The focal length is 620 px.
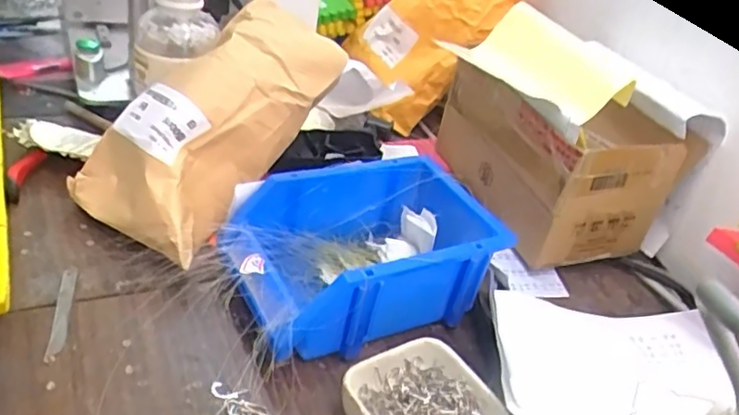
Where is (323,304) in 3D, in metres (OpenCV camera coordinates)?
(-0.028, 0.059, 0.378)

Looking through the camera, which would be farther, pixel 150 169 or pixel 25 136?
pixel 25 136

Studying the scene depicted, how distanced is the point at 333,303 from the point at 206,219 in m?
0.160

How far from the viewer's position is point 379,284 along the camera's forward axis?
38.4 cm

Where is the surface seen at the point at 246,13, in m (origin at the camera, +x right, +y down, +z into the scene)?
(-0.102, -0.161, 0.512)

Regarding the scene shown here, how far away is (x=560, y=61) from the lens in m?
0.583

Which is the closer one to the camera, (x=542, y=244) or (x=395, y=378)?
(x=395, y=378)

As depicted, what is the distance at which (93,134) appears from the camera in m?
0.591

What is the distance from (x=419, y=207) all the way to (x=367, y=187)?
51 millimetres

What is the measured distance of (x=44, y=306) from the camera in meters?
0.411

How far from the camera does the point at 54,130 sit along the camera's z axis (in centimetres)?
57.2

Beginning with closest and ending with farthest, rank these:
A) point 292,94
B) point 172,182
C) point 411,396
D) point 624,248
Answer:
1. point 411,396
2. point 172,182
3. point 292,94
4. point 624,248

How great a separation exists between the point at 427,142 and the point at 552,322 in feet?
0.823

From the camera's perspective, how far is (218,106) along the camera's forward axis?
46.1 cm

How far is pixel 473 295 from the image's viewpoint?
456 millimetres

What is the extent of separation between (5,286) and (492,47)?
0.451 m

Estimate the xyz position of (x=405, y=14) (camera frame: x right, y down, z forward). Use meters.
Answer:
(0.041, -0.221, 0.706)

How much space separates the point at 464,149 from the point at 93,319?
1.182ft

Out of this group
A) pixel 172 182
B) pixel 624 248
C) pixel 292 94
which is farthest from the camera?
pixel 624 248

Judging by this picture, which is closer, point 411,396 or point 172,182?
point 411,396

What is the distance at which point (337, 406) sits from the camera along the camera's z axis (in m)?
0.388

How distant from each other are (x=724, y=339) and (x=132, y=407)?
312 millimetres

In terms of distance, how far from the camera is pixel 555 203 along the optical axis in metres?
0.490
